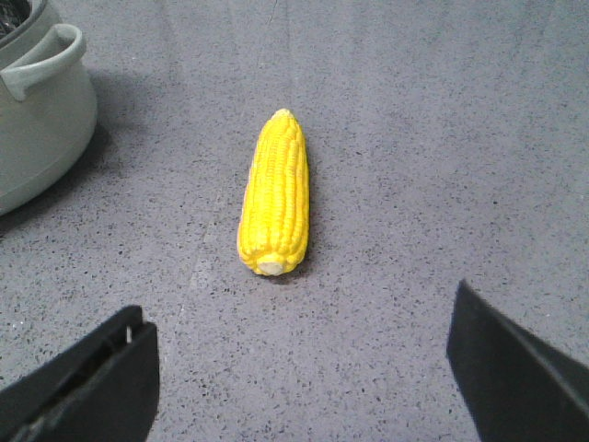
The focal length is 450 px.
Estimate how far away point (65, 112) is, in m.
0.374
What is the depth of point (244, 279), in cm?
33.9
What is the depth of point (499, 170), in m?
0.412
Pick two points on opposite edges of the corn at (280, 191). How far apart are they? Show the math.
True size ≈ 4.9 cm
Endpoints: (245, 189), (309, 194)
Size in the image = √((309 − 245)² + (194 − 189)²) = 64 px
